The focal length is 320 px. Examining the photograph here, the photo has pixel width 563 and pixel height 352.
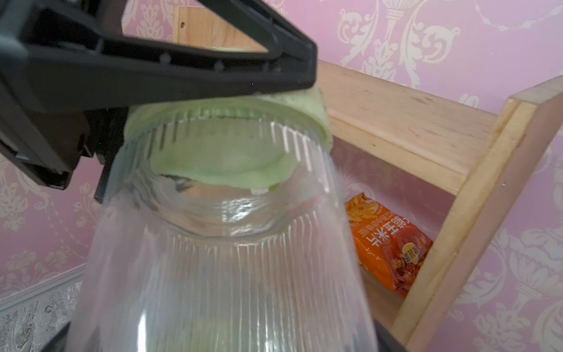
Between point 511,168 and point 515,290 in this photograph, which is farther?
point 515,290

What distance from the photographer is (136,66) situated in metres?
0.065

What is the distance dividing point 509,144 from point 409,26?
1.127ft

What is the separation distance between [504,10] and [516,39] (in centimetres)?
3.6

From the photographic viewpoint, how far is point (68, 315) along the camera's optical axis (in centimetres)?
51.1

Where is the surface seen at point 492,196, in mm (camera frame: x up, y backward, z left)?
(-11, -235, -129)

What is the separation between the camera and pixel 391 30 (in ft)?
1.682

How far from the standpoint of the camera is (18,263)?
0.536 metres

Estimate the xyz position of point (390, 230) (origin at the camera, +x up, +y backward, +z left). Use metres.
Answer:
(-0.066, -0.467, -0.137)

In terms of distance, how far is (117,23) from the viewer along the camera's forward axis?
76 millimetres

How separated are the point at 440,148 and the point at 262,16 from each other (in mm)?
205

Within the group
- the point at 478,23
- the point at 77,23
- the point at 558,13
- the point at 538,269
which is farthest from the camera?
the point at 538,269

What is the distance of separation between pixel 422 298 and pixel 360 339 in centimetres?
21.2

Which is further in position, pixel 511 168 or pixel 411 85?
pixel 411 85

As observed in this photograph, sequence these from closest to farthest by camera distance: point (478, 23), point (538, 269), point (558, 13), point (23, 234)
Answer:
1. point (558, 13)
2. point (478, 23)
3. point (538, 269)
4. point (23, 234)

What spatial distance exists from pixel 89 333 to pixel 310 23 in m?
0.608

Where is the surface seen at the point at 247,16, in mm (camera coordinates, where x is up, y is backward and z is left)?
(45, -93, 10)

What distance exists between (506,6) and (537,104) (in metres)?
0.302

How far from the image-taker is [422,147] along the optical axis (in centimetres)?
25.7

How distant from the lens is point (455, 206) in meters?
0.236

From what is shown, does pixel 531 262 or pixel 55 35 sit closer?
pixel 55 35

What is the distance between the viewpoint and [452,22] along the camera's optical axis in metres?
0.465

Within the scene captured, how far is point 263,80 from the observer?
0.289 ft
